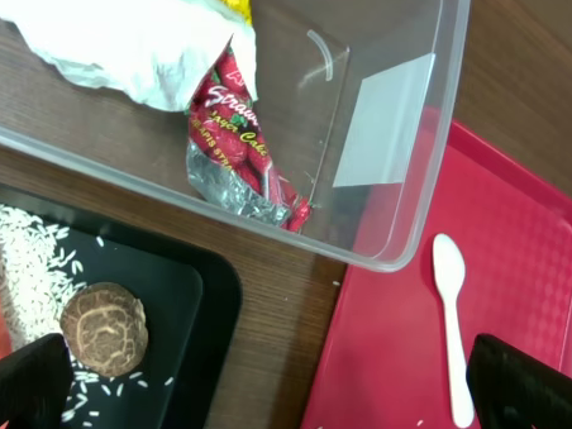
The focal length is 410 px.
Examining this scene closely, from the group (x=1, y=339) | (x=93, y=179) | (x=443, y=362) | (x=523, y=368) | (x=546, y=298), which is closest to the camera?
(x=523, y=368)

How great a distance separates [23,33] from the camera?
202 mm

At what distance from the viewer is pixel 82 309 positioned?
20.1cm

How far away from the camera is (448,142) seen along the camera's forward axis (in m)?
0.352

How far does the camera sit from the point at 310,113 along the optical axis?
0.295 m

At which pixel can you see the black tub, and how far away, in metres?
(185, 299), 0.246 metres

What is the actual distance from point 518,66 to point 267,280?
337mm

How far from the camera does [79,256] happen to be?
0.219 m

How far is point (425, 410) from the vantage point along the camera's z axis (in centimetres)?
33.0

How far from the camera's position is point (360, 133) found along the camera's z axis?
0.270 metres

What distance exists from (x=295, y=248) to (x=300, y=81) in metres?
0.118

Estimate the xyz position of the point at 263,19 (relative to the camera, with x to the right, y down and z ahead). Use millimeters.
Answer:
(-15, -134, 280)

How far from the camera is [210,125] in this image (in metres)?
0.207

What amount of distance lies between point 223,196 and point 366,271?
0.450 ft

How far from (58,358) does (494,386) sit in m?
0.094

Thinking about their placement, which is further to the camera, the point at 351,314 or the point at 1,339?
the point at 351,314

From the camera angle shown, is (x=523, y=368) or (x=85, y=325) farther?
(x=85, y=325)

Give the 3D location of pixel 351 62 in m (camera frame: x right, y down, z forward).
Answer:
(0.048, -0.112, 0.303)
